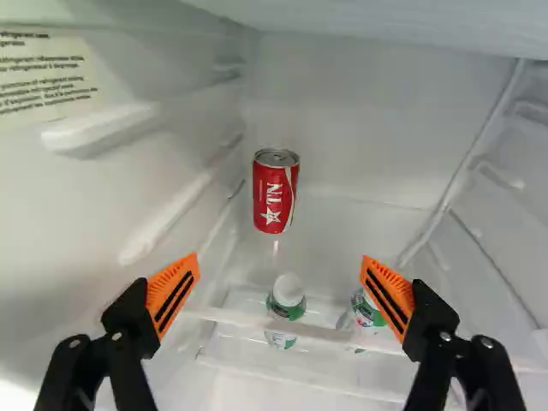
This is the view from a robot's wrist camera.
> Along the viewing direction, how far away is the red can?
24.9 cm
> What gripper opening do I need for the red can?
5.4 cm
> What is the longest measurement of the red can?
11.0 cm
